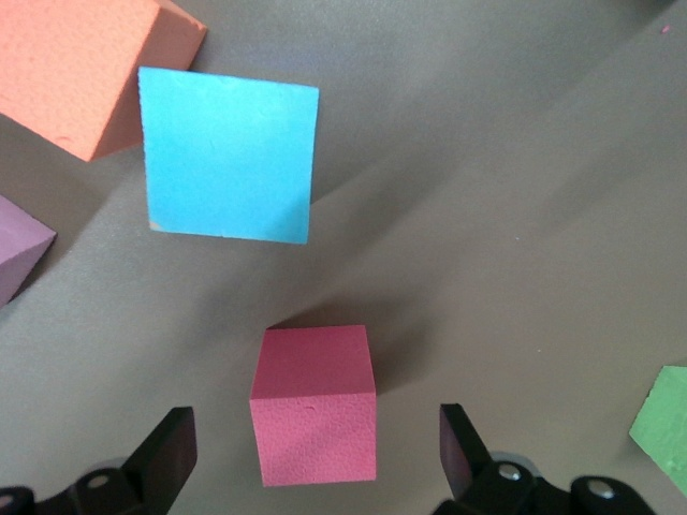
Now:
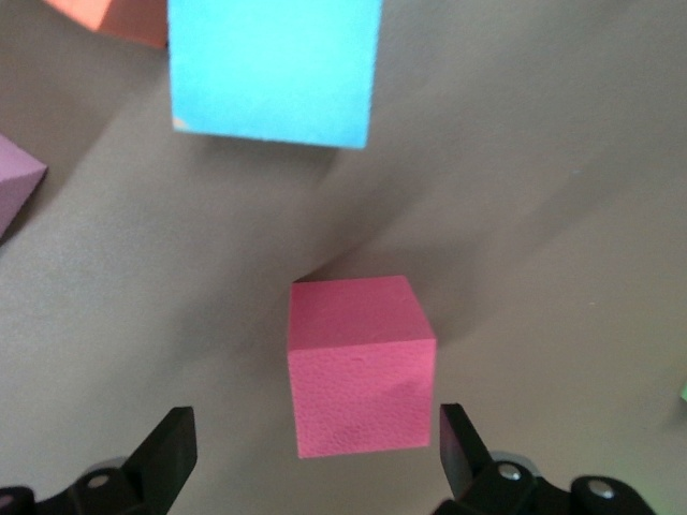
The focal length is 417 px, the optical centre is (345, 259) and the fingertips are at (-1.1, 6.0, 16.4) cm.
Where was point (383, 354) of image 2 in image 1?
[331, 404]
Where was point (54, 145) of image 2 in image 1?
[61, 215]
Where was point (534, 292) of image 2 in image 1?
[482, 340]
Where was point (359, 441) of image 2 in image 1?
[314, 474]
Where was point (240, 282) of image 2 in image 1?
[221, 328]
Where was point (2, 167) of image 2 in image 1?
[18, 237]
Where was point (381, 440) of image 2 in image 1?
[334, 473]
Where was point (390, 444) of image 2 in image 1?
[341, 477]
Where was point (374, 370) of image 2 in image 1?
[323, 417]
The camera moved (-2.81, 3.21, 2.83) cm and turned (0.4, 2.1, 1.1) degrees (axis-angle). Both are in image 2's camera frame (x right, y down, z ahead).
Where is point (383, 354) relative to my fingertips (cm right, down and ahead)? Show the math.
In image 1: (331, 404)
Lens distortion: small
Without the rotation = (331, 404) rotated by (-0.4, -2.1, -1.1) degrees = (318, 408)
Disparity in x = 318 - 383 = -65 px
Pixels from centre = 318 - 345 = -27 px
Depth = (focal length * move right - pixels from centre * move ahead) / disparity = (417 * (-2.81) - (-27) * 2.83) / (-65) = (-1171.77 - (-76.41)) / (-65) = -1095.36 / (-65) = 16.9 cm
Right of the camera = (x - centre x) * depth / focal length = (383 - 345) * 16.9 / 417 = 1.5 cm
Down from the camera = (y - centre y) * depth / focal length = (354 - 259) * 16.9 / 417 = 3.9 cm
From the fingertips = (right, down, depth) - fingertips = (1.5, 3.9, 16.9) - (-1.1, 6.0, 16.4) = (2.6, -2.1, 0.5) cm
Between the fingers? no
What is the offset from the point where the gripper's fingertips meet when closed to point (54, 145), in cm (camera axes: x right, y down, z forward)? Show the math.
In image 1: (61, 215)
Lens distortion: small
Without the rotation = (61, 215) rotated by (-0.4, -2.1, -1.1) degrees = (37, 223)
Disparity in y = 223 - 145 = 78 px
Pixels from centre = 223 - 259 = -36 px
Depth = (focal length * move down - pixels from centre * move ahead) / disparity = (417 * 3.21 - (-36) * 2.83) / 78 = (1338.57 - (-101.88)) / 78 = 1440.45 / 78 = 18.5 cm
Right of the camera ≈ -13.1 cm
Down from the camera ≈ -5.1 cm
From the fingertips = (right, down, depth) - fingertips = (-13.1, -5.1, 18.5) - (-1.1, 6.0, 16.4) = (-12.0, -11.1, 2.1) cm
Between the fingers? no
